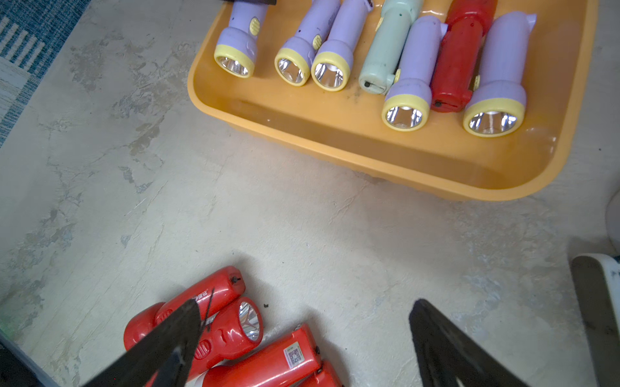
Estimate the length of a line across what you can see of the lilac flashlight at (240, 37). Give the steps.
True size ≈ 4.0 cm
Edges: (221, 33), (255, 41)
Size in pixels = √((255 − 221)² + (41 − 33)²) = 35 px
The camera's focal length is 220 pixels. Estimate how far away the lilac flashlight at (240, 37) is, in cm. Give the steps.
Depth = focal length × true size / size in pixels = 220 × 4.0 / 35 = 25.1 cm
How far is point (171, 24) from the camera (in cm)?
39.7
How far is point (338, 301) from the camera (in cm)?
22.9
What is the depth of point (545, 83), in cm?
19.7
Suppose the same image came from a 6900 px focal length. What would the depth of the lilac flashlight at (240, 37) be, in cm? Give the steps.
Depth = focal length × true size / size in pixels = 6900 × 4.0 / 35 = 788.6 cm
